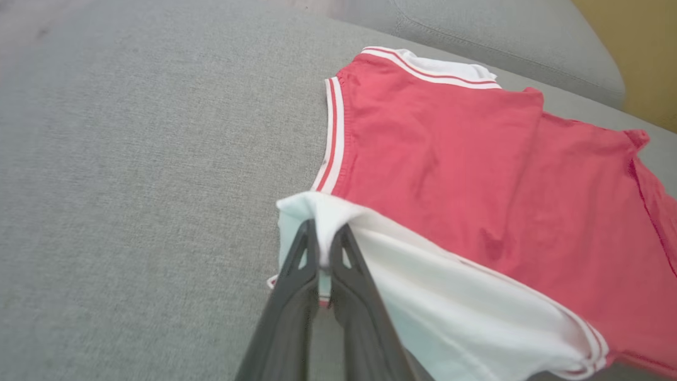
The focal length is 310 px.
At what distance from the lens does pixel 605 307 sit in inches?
9.22

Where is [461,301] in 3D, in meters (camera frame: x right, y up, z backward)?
(0.047, -0.042, -0.116)

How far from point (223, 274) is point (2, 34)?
39.52 inches

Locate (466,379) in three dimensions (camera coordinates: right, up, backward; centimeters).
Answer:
(4.8, -7.1, -11.3)

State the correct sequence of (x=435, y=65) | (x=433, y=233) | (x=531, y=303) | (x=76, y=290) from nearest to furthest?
(x=531, y=303) < (x=76, y=290) < (x=433, y=233) < (x=435, y=65)

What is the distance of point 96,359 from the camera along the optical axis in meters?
0.146

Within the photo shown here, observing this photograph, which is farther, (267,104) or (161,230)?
(267,104)

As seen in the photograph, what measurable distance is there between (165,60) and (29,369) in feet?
0.811

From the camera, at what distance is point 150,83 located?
25.0 centimetres

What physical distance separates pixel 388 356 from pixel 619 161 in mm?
424

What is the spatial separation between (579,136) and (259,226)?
35.8 cm

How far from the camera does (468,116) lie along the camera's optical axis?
29.9 cm

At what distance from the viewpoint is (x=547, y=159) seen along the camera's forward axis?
1.021 ft

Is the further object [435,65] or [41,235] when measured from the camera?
[435,65]

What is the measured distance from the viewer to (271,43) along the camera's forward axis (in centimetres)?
31.9

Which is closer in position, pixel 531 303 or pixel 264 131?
pixel 531 303

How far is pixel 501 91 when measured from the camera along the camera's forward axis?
304 mm

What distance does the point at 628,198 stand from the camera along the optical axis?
31.1 centimetres

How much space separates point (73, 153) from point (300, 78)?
0.192 m

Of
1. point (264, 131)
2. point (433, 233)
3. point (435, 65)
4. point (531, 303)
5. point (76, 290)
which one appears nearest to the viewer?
point (531, 303)

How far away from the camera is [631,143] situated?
1.194ft

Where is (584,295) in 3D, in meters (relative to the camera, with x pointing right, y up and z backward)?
(0.189, -0.081, -0.233)

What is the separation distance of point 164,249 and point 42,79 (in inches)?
7.63
